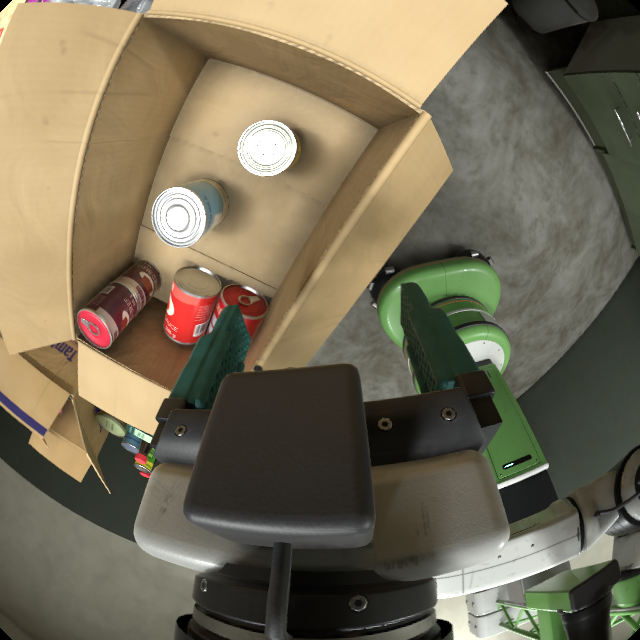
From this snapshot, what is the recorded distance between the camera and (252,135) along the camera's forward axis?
223 mm

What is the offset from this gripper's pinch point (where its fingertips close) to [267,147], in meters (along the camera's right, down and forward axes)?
(-0.054, -0.173, 0.073)

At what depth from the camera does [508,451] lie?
1.707 ft

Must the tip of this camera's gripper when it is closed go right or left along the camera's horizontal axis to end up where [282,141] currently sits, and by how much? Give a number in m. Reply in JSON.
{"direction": "left", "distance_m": 0.039}

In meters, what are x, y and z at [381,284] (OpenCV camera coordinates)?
(0.243, -0.140, 1.031)

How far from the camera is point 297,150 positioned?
0.25 metres

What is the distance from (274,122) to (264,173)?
57 mm

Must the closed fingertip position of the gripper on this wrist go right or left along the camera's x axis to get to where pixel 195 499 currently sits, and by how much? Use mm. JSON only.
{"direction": "left", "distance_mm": 21}

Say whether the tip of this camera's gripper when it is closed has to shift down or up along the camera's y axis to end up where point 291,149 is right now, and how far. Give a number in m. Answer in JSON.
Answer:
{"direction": "up", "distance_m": 0.169}

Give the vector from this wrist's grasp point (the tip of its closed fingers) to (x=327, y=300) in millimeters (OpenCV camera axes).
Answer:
(7, -15, 110)

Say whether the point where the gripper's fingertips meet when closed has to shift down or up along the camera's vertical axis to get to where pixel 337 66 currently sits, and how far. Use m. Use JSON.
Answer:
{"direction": "up", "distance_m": 0.176}

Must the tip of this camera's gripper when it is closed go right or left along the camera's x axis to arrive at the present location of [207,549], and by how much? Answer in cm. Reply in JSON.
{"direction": "left", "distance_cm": 2.6}

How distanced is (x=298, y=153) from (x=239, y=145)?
0.231 feet

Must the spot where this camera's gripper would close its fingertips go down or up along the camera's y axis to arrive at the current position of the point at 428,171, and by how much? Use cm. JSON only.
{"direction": "up", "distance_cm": 13.1}

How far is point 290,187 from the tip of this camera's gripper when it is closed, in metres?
0.24

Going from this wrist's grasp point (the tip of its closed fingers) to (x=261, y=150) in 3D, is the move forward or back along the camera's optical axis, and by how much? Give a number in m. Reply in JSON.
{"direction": "forward", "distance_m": 0.075}

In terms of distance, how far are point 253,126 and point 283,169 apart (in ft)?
0.19

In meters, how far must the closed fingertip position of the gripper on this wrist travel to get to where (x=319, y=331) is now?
0.17

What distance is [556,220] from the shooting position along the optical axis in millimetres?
947

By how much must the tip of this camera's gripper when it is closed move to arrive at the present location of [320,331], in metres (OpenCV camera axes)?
(0.000, 0.018, 0.167)
